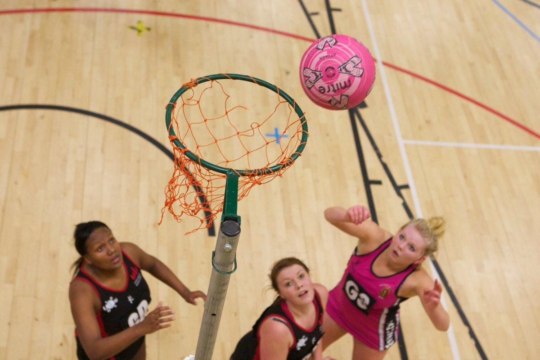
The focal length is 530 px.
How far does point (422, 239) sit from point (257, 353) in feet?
4.00

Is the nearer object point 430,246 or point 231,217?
point 231,217

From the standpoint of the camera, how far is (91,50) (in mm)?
5773

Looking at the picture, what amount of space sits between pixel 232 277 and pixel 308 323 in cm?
150

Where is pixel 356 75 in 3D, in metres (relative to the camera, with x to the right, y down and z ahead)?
(0.47, -0.57, 2.90)

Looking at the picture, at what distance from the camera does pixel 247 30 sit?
632 centimetres

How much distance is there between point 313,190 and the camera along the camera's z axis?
514 cm

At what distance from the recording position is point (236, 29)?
6305 mm

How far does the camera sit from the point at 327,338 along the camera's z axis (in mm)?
3818

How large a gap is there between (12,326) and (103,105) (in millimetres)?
2309

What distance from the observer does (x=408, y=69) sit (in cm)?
632

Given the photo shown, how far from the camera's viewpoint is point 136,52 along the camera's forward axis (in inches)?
230

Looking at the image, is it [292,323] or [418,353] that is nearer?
[292,323]

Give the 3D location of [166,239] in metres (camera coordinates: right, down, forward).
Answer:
(-0.91, 0.52, 4.62)

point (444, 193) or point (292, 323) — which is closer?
point (292, 323)

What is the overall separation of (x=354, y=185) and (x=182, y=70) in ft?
7.36

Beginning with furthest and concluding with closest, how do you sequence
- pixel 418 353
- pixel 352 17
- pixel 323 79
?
pixel 352 17
pixel 418 353
pixel 323 79

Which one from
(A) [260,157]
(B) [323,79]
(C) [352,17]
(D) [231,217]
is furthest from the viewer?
(C) [352,17]

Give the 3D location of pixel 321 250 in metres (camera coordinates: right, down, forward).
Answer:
(0.46, 0.64, 4.77)

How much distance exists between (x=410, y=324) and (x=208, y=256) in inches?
71.5

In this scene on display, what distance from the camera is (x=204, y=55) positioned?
5953 millimetres

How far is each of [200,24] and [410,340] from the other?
418cm

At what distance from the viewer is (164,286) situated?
4387mm
